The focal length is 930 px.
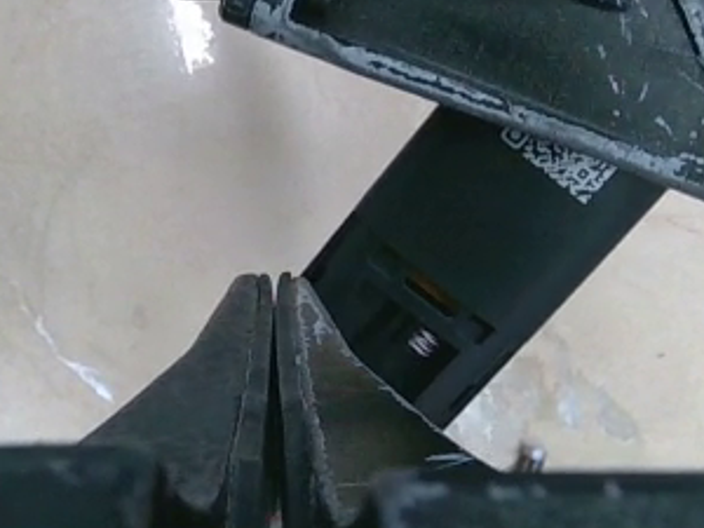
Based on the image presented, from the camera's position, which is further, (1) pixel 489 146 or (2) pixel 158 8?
(2) pixel 158 8

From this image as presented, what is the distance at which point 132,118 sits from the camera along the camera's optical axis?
383 mm

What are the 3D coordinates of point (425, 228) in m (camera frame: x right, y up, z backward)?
(0.012, 0.006, -0.160)

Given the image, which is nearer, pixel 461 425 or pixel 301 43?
pixel 301 43

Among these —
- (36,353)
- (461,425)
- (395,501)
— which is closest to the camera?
(395,501)

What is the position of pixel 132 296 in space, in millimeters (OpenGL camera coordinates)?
(-91, -13, -379)

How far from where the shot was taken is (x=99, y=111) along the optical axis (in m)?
0.380

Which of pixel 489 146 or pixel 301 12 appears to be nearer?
pixel 301 12

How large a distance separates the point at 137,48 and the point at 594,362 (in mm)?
243

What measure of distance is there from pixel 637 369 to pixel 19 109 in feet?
0.955

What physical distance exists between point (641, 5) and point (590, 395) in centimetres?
30.1

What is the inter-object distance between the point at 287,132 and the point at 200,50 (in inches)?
2.04

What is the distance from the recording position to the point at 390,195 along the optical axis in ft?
0.532

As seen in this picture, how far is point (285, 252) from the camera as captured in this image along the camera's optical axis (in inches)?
15.50

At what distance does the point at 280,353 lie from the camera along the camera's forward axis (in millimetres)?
109

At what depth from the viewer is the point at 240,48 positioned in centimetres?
39.5

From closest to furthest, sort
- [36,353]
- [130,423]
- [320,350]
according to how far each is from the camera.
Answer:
[130,423] → [320,350] → [36,353]

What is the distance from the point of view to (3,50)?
0.373 metres

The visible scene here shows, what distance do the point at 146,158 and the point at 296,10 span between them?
0.868ft

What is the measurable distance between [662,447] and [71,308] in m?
0.263

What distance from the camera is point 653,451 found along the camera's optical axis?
1.388 ft

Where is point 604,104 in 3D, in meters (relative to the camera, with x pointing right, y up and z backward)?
(0.039, 0.025, -0.144)

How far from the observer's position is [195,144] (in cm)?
38.8
